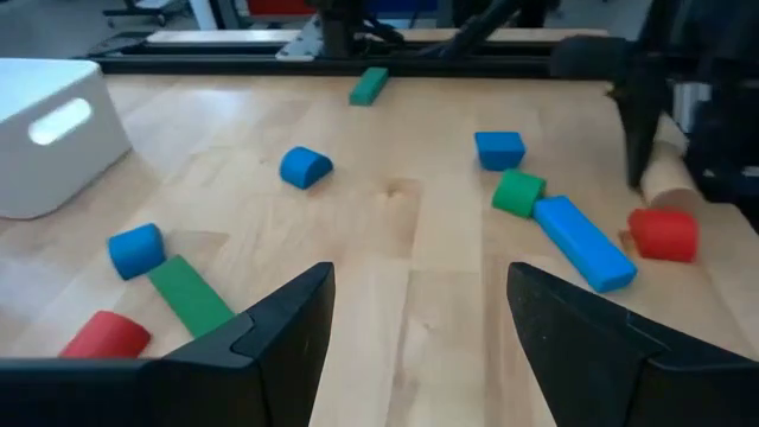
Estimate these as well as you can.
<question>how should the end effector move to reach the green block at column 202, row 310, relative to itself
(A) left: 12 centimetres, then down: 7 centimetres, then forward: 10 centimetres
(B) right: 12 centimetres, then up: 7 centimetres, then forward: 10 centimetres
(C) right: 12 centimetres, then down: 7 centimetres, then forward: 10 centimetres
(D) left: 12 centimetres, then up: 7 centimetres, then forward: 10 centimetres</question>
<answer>A</answer>
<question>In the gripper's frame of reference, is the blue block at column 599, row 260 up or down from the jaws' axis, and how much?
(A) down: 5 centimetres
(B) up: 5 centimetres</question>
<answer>A</answer>
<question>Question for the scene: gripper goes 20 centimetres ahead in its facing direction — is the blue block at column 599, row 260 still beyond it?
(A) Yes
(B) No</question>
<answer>B</answer>
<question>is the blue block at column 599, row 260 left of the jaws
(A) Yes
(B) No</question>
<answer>B</answer>
